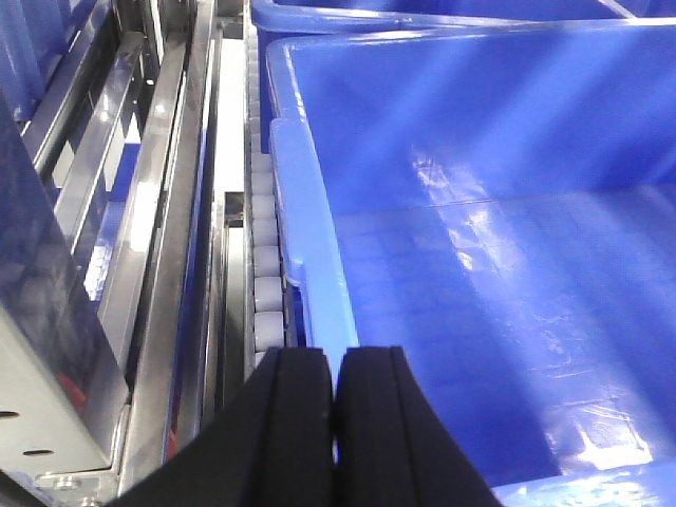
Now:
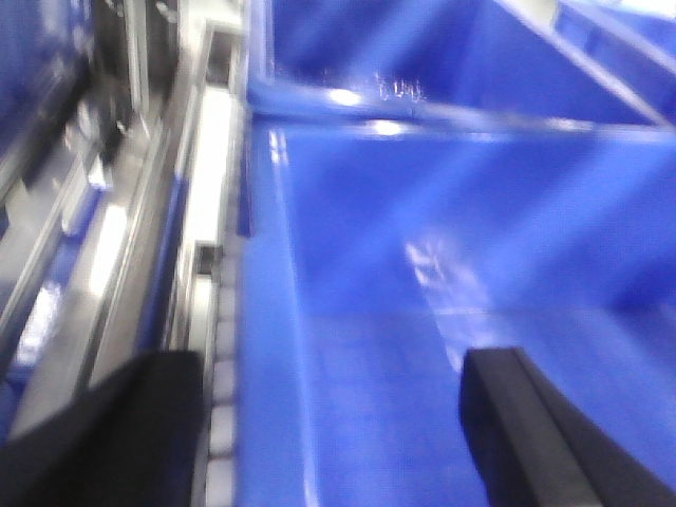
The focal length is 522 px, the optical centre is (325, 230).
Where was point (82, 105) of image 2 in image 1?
[115, 62]
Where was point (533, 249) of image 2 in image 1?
[517, 139]
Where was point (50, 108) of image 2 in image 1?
[91, 66]
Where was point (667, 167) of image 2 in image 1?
[625, 53]
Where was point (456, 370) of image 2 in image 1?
[456, 245]
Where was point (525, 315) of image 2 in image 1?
[516, 201]
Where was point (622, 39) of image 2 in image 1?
out of view
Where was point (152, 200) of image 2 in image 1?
[189, 131]
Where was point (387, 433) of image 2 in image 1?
[398, 292]
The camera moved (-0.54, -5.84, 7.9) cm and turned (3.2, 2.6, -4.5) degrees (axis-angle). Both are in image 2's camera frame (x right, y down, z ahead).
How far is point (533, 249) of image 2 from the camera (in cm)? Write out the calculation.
In image 1: (517, 139)
Lens distortion: small
With the camera's turn undone = (517, 139) rotated by (-3.2, -2.6, 4.5) degrees = (494, 184)
Shift in y = 184 - 249 = -65 px
Pixels from centre = 184 - 230 = -46 px
Depth = (focal length · move down - pixels from centre · move ahead) / shift = (522 · (-5.84) - (-46) · 7.9) / (-65) = (-3048.48 - (-363.4)) / (-65) = -2685.08 / (-65) = 41.3 cm
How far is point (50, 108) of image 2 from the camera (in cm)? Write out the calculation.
In image 1: (91, 66)
Lens distortion: small
With the camera's turn undone = (91, 66) rotated by (-3.2, -2.6, 4.5) degrees = (79, 76)
Shift in y = 76 - 108 = -32 px
Pixels from centre = 76 - 230 = -154 px
Depth = (focal length · move down - pixels from centre · move ahead) / shift = (522 · (-5.84) - (-154) · 7.9) / (-32) = (-3048.48 - (-1216.6)) / (-32) = -1831.88 / (-32) = 57.2 cm
